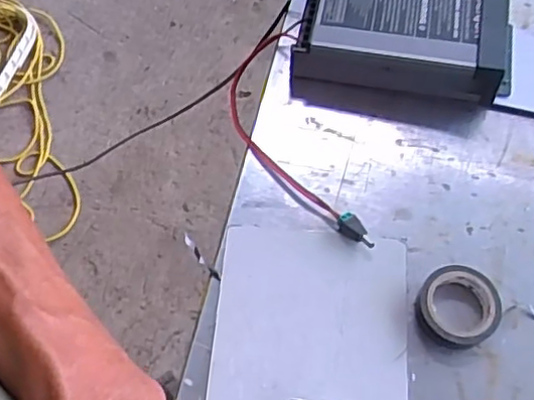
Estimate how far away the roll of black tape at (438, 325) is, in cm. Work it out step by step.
Edges: (415, 307), (502, 307)
Actual span ≈ 6.3 cm
Apparent span = 502 - 415 = 87 px
Focal length ≈ 630 px
Depth = focal length · actual span / apparent span = 630 · 6.3 / 87 = 45.6 cm
